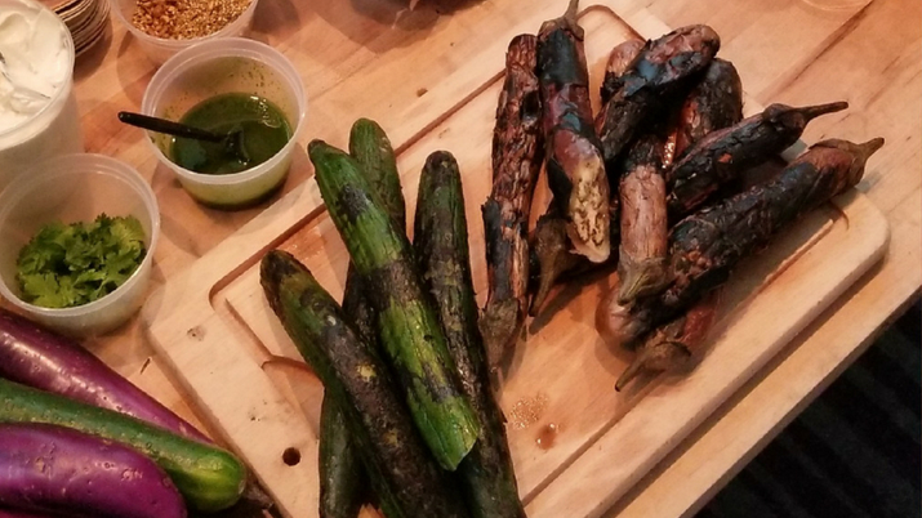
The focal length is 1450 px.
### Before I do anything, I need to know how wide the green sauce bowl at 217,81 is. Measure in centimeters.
11.4 cm

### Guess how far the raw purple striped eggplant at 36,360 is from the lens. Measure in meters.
0.904 m

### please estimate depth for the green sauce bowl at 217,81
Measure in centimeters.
104.0 cm

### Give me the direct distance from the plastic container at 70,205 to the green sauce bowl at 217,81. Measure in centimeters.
13.9 cm

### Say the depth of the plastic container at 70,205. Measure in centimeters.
99.5 cm

